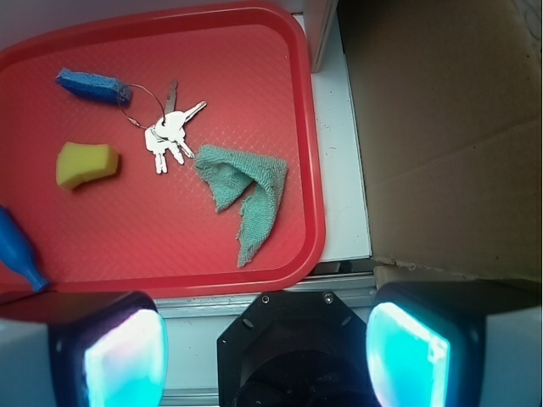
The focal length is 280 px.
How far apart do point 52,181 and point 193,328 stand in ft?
0.74

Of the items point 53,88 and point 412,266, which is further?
point 53,88

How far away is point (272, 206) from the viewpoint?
0.27 m

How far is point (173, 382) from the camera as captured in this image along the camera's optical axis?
28.4 cm

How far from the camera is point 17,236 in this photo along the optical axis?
28.1 centimetres

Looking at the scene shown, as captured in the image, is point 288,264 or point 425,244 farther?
point 288,264

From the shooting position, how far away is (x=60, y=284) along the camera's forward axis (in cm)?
29.1

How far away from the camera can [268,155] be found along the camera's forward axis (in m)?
0.29

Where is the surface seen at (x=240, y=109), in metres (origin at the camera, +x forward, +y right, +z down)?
(0.299, -0.019, -0.105)

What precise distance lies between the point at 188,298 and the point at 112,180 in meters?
0.15

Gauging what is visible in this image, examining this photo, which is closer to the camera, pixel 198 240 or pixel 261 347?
pixel 261 347

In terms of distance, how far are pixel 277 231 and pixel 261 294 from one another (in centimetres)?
6.4

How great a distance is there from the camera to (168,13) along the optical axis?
0.30 meters

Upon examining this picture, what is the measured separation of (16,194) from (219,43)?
288mm

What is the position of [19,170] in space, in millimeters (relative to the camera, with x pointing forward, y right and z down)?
(302, -275, -43)

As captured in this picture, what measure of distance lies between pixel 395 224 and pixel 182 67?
27.0 cm

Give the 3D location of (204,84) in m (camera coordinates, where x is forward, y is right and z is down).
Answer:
(0.302, -0.059, -0.135)

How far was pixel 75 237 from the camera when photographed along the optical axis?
0.969 ft

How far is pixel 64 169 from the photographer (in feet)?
0.90

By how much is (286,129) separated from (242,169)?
3.16 inches

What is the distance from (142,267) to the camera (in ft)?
0.96
